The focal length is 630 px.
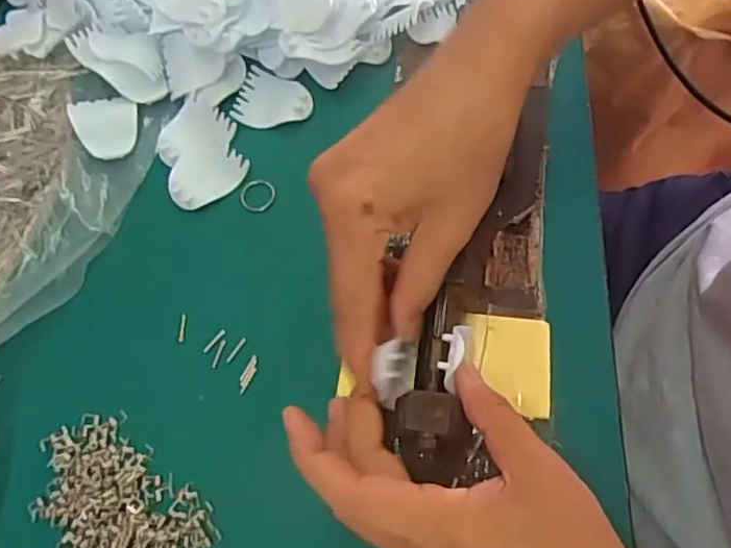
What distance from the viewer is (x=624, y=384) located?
436mm

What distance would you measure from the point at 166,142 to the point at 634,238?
1.198 ft

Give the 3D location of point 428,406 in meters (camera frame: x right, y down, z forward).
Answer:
(0.027, 0.058, 0.272)

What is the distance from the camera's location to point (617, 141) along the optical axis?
66.1 cm

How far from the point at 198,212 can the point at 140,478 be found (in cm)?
15.3

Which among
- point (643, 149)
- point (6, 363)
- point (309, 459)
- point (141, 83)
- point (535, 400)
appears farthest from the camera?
point (643, 149)

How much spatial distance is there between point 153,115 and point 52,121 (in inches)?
2.51

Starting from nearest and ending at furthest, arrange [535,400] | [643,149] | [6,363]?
[535,400], [6,363], [643,149]

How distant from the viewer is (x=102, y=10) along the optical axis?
422 mm

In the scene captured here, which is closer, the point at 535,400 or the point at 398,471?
the point at 398,471

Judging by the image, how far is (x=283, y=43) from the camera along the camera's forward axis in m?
0.389

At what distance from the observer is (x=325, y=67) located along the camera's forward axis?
1.287 feet

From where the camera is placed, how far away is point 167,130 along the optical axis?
0.400m

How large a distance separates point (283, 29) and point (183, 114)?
0.081 m

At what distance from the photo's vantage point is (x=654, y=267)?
46.6 centimetres

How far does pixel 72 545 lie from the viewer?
32.6 centimetres

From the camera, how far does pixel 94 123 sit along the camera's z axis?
403 mm

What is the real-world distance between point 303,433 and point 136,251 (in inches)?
7.10

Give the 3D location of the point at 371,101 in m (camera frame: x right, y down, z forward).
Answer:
(0.005, -0.110, 0.404)

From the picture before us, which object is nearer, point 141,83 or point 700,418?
point 700,418

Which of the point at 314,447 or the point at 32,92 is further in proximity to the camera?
the point at 32,92

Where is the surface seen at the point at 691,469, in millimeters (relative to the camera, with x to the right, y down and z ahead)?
(199, 119, 368)

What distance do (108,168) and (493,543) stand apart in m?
0.310
